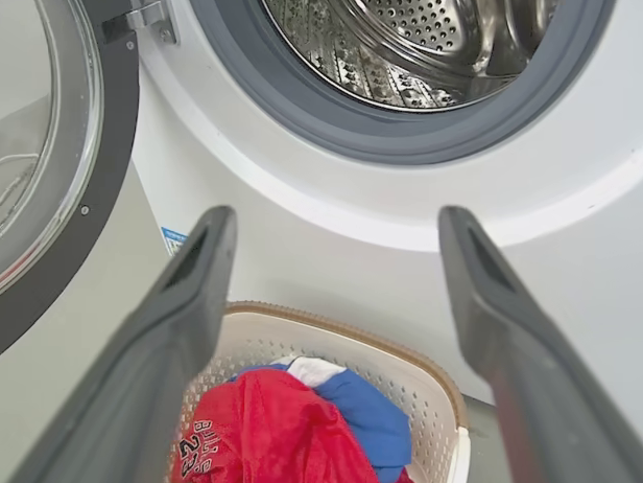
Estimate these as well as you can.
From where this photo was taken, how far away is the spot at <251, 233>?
I'd estimate 58.8 centimetres.

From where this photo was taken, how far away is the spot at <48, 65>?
I'd estimate 40.6 centimetres.

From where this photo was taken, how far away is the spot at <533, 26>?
I'd estimate 66.7 centimetres.

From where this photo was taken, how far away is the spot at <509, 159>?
I'd estimate 39.6 centimetres.

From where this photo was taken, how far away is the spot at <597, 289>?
I'd estimate 41.4 centimetres.

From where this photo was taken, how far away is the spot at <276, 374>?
I'd estimate 51.6 centimetres.

